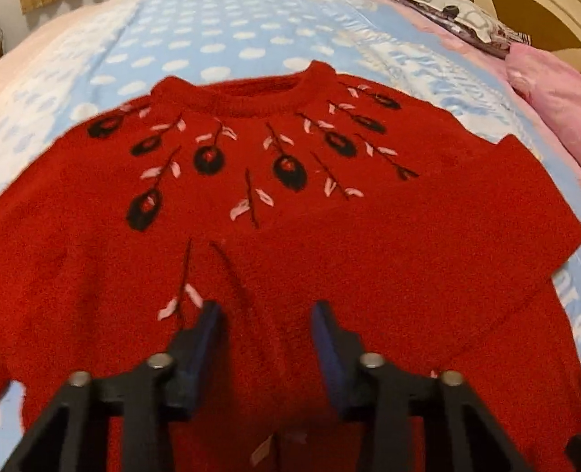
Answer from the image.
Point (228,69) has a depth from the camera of 9.5 in.
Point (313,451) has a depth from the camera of 3.5 in.
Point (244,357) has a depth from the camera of 4.1 in.
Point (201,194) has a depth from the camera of 5.8 in.
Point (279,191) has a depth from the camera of 6.2 in.
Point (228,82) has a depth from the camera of 8.3 in.
